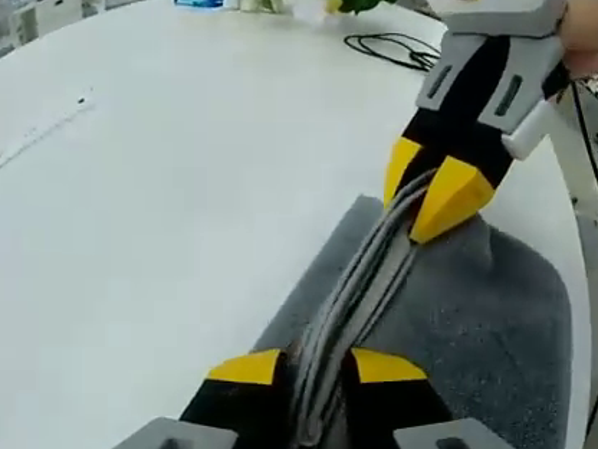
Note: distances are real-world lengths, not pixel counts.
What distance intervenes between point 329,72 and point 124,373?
1.381 feet

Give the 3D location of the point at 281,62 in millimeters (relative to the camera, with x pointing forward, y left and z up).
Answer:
(396, 30, 231)

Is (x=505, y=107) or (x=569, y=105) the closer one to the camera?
(x=505, y=107)

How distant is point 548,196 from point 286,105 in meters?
0.35

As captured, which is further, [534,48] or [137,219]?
[137,219]

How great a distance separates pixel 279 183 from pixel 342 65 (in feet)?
0.99

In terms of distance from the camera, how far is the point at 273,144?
0.26 meters

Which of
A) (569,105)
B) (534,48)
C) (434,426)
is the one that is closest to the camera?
(434,426)

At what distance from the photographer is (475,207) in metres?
0.14

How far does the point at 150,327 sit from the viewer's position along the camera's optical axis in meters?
0.15

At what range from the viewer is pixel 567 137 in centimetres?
290.9

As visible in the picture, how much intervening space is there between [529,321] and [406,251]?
0.299 feet

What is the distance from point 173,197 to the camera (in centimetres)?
20.8

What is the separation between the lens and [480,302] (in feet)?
0.47

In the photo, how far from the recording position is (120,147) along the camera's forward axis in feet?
0.77

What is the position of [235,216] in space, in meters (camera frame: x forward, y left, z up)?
(0.205, 0.044, 0.005)

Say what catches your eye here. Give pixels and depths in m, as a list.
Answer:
- white desk [94,238]: 0.175 m

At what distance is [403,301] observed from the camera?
0.444 ft
